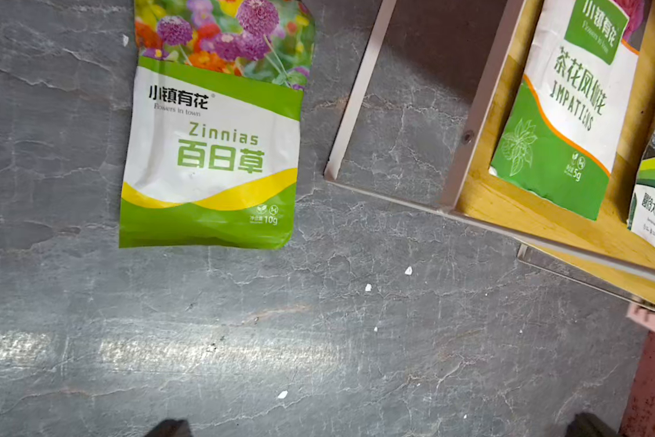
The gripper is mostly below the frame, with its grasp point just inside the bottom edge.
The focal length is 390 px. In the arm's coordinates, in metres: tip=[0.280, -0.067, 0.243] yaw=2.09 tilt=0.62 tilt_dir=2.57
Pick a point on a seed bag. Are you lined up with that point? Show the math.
Seed bag: at (225, 36)
Spot straight below the gripper: (212, 233)
Offset right in the image ≈ 0.020 m
Offset up in the image ≈ 0.127 m
Image right, in the arm's axes = (cos(yaw), sin(yaw)) = (cos(2.09), sin(2.09)) = (-0.496, 0.868)
Image up, in the arm's axes = (-sin(yaw), cos(yaw)) = (-0.868, -0.496)
Move = offset right · image right + offset up · image up = 0.020 · (-0.496, 0.868) + 0.127 · (-0.868, -0.496) = (-0.120, -0.046) m
Goal = tip + move = (0.280, -0.067) + (-0.120, -0.046) = (0.160, -0.113) m
Distance to move = √((-0.120)² + (-0.046)²) = 0.129 m
Lined up (within 0.02 m)? 0.129 ≥ 0.02, so no
